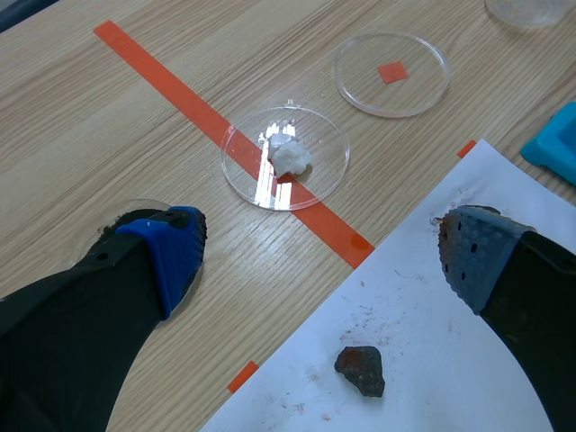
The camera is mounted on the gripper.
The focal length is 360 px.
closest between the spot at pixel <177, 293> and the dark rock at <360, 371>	The spot at pixel <177, 293>
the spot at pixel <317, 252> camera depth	0.229 m
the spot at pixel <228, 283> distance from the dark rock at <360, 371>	0.094 m
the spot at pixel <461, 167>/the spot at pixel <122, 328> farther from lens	The spot at pixel <461, 167>
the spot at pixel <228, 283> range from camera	0.223 m
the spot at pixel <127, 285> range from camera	0.085 m
